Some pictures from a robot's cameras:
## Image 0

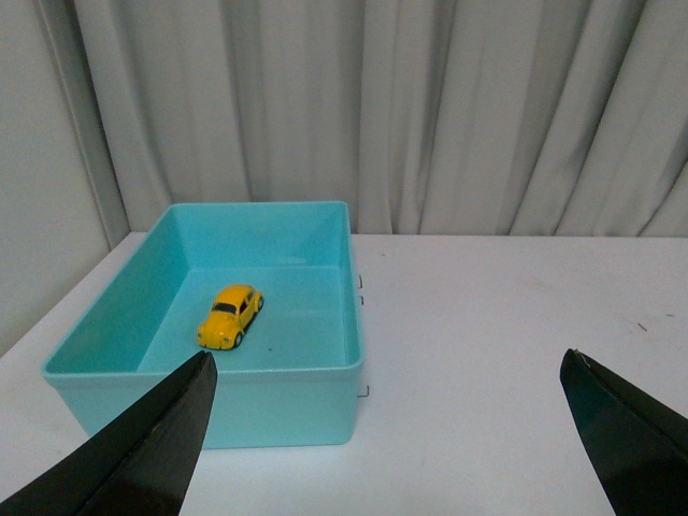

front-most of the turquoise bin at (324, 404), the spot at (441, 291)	The turquoise bin at (324, 404)
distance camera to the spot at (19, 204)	49 centimetres
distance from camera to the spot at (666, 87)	55 centimetres
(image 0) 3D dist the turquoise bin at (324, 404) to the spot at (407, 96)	41 centimetres
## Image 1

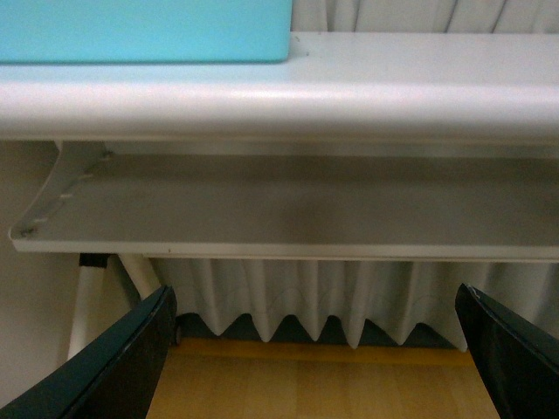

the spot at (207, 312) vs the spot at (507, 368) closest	The spot at (507, 368)
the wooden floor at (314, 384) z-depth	81 centimetres
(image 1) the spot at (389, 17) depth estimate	52 centimetres
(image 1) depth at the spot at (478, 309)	9 centimetres
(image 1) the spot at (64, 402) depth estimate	6 centimetres
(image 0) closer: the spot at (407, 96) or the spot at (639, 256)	The spot at (407, 96)
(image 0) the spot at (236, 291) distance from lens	49 centimetres
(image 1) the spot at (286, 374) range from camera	82 centimetres
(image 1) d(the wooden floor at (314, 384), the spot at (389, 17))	76 centimetres
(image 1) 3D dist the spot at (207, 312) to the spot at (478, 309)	82 centimetres
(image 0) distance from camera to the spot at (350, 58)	54 centimetres
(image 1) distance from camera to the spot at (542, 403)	7 centimetres
